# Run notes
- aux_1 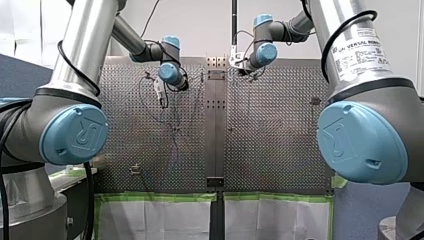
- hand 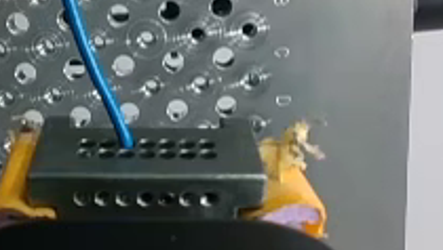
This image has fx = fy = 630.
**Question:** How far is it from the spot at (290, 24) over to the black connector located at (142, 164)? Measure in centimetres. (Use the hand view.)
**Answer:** 14.1 cm

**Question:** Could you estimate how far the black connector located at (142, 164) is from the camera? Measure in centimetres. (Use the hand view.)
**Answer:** 12.2 cm

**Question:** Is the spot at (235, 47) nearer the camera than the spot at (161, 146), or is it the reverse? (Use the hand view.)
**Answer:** the spot at (161, 146)

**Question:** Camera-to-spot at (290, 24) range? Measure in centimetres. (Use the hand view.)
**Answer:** 24.9 cm

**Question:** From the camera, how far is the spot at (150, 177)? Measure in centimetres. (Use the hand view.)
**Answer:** 11.9 cm

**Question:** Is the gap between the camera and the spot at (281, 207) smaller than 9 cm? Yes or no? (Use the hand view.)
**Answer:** no

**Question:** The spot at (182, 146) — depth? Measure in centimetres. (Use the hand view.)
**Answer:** 13.0 cm

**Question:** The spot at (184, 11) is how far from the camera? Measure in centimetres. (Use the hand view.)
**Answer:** 24.3 cm

